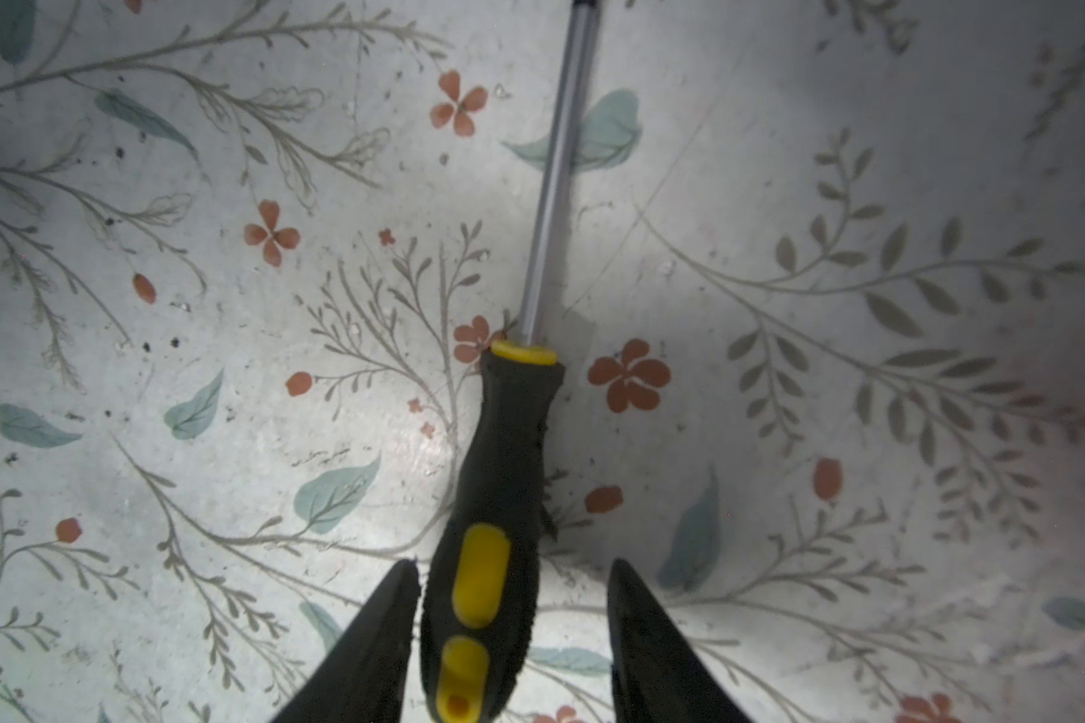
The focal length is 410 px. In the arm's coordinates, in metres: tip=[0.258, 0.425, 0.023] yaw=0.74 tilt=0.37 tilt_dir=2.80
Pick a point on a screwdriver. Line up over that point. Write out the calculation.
Screwdriver: pixel (479, 606)
Where the gripper would land: (508, 584)
Error right in the image ≈ -0.003 m
Error up in the image ≈ 0.004 m
Image right, in the arm's axes = (cos(yaw), sin(yaw)) = (cos(0.74), sin(0.74)) = (0.738, 0.674)
Image up, in the arm's axes = (-sin(yaw), cos(yaw)) = (-0.674, 0.738)
Move = error right * image right + error up * image up = -0.003 * (0.738, 0.674) + 0.004 * (-0.674, 0.738) = (-0.005, 0.001) m
New position = tip + move = (0.258, 0.425) + (-0.005, 0.001) = (0.253, 0.426) m
Distance to move = sqrt((-0.005)^2 + 0.001^2) = 0.005 m
Already lined up (within 0.02 m)? 0.005 < 0.02, so yes
